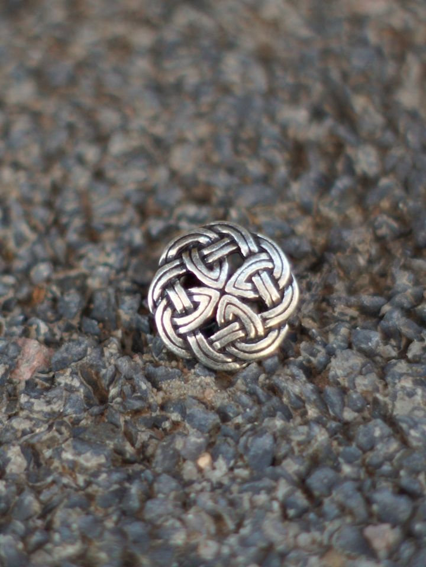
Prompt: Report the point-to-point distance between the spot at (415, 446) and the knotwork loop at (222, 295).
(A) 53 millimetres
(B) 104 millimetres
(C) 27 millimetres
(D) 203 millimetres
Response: C

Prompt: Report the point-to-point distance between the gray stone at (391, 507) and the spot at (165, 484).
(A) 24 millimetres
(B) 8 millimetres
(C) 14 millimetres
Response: A

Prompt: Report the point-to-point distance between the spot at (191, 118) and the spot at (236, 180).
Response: 13 millimetres

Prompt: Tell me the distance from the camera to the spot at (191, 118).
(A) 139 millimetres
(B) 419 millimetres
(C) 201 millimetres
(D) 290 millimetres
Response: A

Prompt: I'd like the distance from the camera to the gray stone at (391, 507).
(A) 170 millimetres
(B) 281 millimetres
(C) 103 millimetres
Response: C

